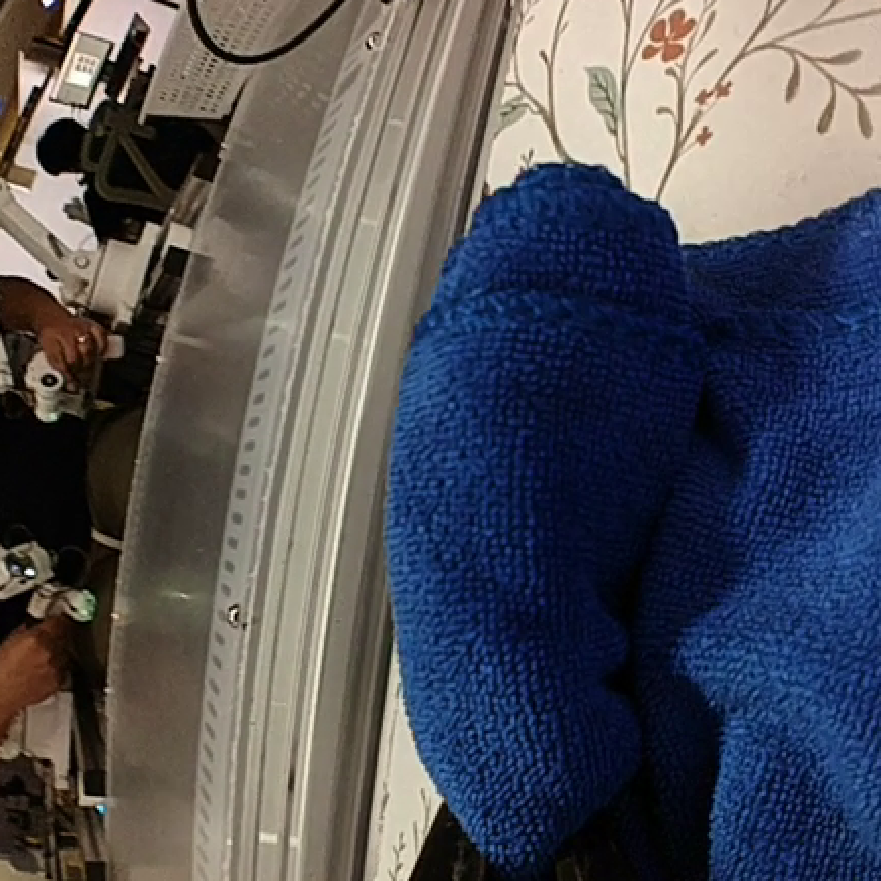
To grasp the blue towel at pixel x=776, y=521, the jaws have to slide right.
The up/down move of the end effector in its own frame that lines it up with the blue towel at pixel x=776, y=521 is 4.7 cm up.
